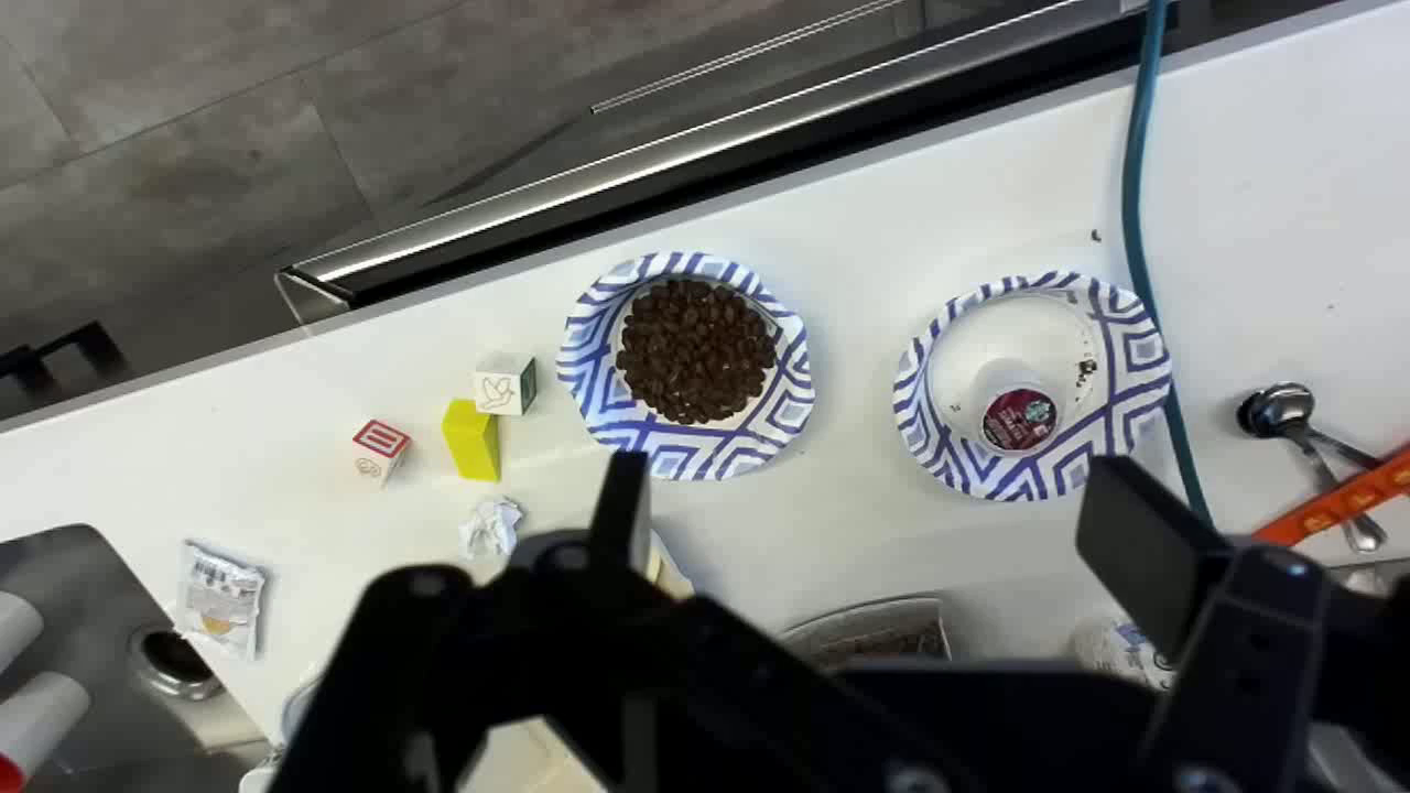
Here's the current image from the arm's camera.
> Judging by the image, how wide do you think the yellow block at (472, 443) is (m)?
0.034 metres wide.
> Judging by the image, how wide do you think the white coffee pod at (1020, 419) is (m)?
0.049 metres wide.
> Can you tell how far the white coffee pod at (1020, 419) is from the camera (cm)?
The depth is 44.9 centimetres.
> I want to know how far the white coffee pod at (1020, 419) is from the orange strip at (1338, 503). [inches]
8.0 inches
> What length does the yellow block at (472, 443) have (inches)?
I'd put the yellow block at (472, 443) at 2.1 inches.
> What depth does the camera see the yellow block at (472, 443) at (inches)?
20.0 inches.
